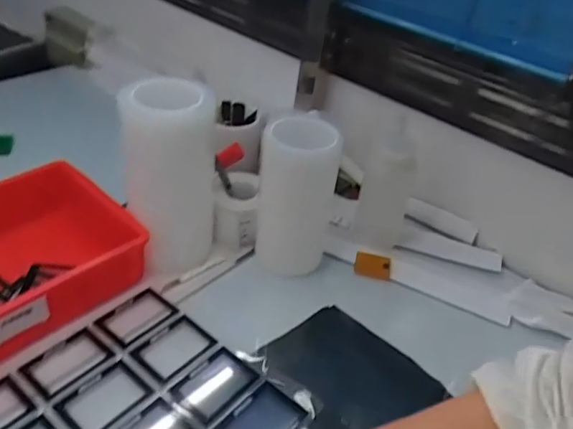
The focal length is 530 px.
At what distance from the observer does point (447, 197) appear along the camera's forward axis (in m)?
0.793

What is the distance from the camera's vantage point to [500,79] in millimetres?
708

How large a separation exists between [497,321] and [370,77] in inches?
15.95

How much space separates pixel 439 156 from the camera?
2.475ft

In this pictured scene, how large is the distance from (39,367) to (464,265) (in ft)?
1.892

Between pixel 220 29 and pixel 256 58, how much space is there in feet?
0.319

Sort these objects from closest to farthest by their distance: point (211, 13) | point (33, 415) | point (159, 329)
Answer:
point (33, 415), point (159, 329), point (211, 13)

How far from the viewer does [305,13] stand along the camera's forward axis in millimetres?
908

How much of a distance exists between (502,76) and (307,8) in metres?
0.363

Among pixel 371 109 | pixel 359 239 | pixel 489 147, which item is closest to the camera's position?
pixel 489 147

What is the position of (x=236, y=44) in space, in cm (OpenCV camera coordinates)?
(-10.1, -34.5, 106.3)

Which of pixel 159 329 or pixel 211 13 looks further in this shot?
pixel 211 13

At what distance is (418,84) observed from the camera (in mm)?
780

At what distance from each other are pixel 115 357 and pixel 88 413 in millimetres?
67

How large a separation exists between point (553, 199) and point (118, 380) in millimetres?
590

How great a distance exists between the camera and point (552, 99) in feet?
2.143

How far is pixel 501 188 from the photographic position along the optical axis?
73.7 cm

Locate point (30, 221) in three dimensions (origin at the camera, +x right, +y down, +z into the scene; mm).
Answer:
(-342, 9, 702)

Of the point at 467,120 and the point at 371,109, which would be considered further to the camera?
the point at 371,109

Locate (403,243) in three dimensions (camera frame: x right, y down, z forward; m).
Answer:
(0.181, 0.045, 0.810)

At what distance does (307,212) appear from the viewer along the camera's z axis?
767 millimetres

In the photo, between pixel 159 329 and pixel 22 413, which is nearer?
pixel 22 413

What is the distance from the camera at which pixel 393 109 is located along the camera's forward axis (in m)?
0.854
